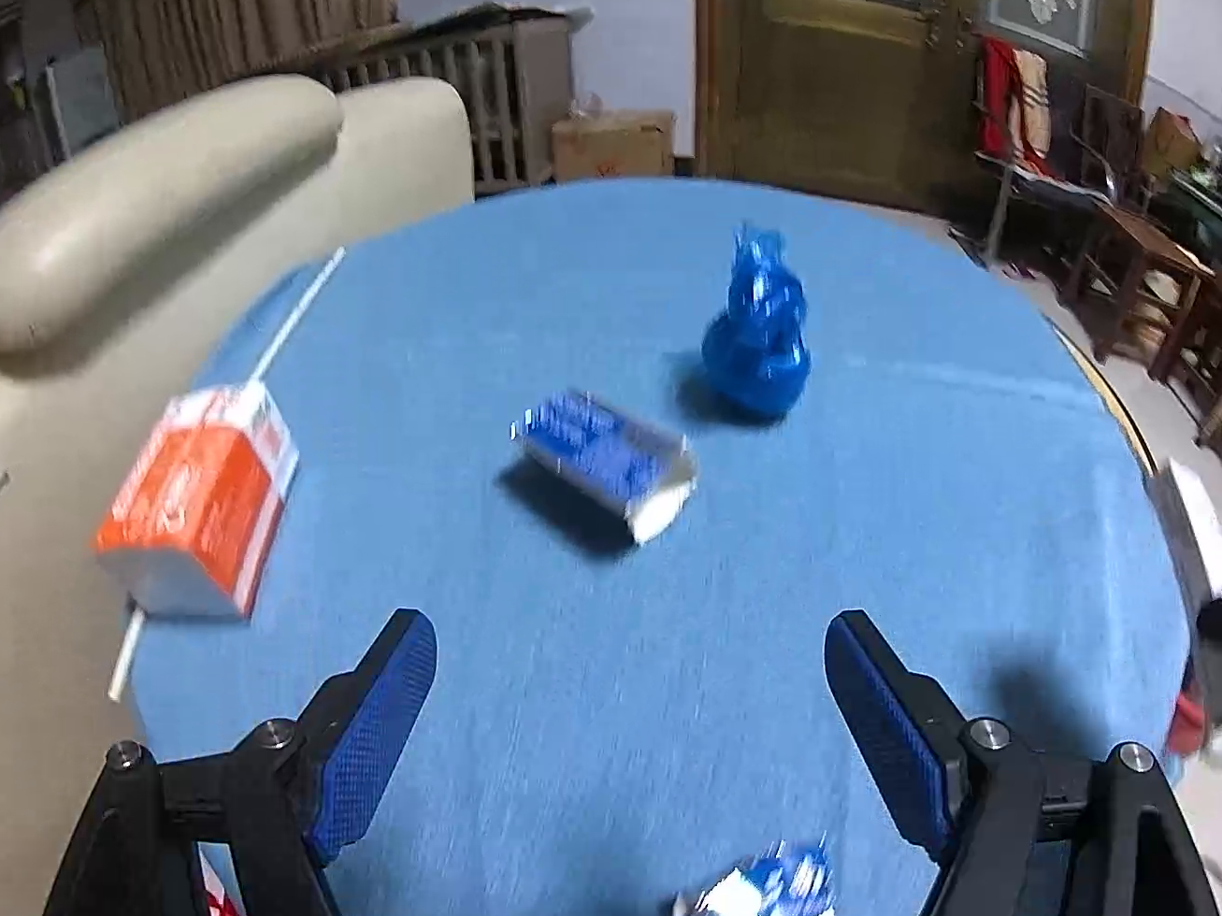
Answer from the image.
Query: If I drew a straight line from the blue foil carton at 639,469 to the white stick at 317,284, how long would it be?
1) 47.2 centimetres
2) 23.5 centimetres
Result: 1
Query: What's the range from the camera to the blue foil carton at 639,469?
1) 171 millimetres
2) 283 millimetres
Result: 2
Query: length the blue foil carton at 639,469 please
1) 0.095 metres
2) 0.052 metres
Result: 1
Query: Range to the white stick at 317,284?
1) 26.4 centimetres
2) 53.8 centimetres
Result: 2
